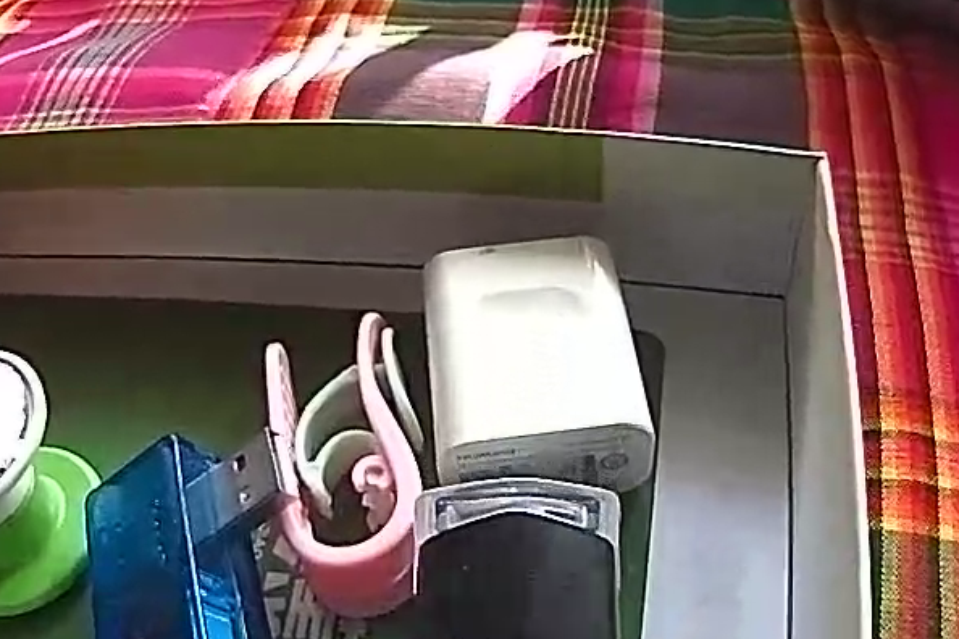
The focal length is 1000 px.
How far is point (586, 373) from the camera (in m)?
0.149
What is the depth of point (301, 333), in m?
0.184
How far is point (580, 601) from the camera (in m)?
0.117
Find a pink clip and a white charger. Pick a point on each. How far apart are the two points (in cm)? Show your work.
Pink clip: at (364, 580), depth: about 14.0 cm
White charger: at (533, 354), depth: about 15.1 cm
Difference in the image plane: about 4.1 cm
Depth difference = 15.1 - 14.0 = 1.1 cm
Distance = sqrt(difference in the image plane^2 + depth difference^2) = sqrt(4.1^2 + 1.1^2) = 4.2 cm
